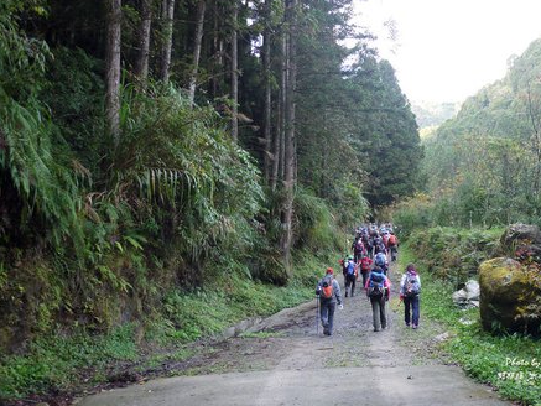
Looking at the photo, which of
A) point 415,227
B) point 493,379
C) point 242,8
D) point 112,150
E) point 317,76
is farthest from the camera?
point 415,227

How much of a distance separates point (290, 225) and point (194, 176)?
9.27 metres

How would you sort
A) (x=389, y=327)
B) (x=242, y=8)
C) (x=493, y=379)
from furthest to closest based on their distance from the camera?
(x=242, y=8) > (x=389, y=327) > (x=493, y=379)

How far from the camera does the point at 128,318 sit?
9.89 meters

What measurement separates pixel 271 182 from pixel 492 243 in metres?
8.80

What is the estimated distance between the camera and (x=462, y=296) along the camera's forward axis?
13010 millimetres

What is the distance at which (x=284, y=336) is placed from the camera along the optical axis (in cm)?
1187

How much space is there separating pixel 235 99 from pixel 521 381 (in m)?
12.8

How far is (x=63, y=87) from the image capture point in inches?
435

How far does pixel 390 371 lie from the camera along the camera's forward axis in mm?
7478

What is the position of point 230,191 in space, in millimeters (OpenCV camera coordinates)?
(-919, -281, 11771)

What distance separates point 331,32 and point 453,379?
15.8m

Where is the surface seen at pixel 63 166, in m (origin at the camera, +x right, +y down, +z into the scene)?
(-3.30, -0.59, 8.24)

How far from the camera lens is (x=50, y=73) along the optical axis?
11.2 meters

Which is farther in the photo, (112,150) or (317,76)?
(317,76)

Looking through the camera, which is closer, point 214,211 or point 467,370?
point 467,370

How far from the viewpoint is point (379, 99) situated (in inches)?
1001

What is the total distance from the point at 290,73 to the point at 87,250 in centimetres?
1371

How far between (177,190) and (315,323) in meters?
5.74

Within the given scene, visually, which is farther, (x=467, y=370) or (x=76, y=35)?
(x=76, y=35)

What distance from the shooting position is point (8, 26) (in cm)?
666

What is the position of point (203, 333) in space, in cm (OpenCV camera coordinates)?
(-149, 295, 1135)

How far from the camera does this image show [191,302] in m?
12.2
